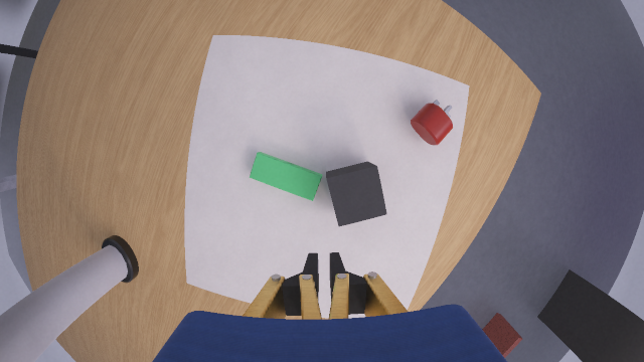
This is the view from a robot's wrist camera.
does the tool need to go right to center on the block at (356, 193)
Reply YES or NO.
YES.
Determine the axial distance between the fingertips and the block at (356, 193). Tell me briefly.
Around 97 mm to go.
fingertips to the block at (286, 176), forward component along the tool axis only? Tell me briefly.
Something like 134 mm.
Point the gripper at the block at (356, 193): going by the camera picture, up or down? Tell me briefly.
Go up.
